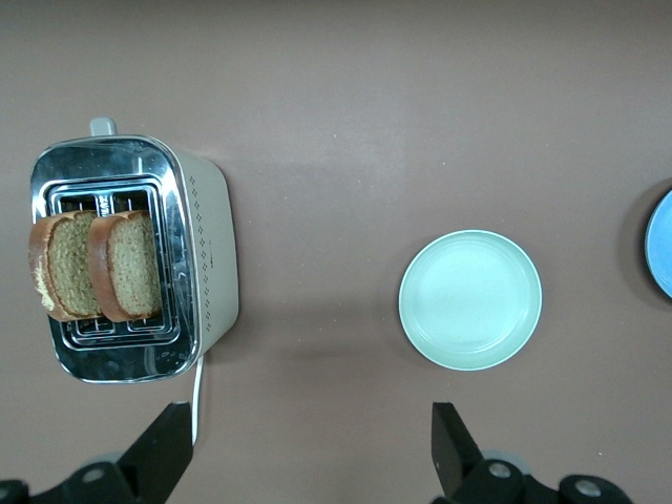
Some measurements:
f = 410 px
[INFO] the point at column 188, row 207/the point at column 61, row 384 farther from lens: the point at column 61, row 384
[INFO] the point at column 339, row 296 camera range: 58.7 centimeters
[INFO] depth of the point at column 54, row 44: 55.6 centimeters
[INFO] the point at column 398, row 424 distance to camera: 60.5 centimeters
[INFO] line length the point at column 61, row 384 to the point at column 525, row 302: 69.2 centimeters
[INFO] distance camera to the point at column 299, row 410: 60.4 centimeters
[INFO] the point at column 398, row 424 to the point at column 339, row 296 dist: 21.3 centimeters
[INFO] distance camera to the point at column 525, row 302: 57.4 centimeters
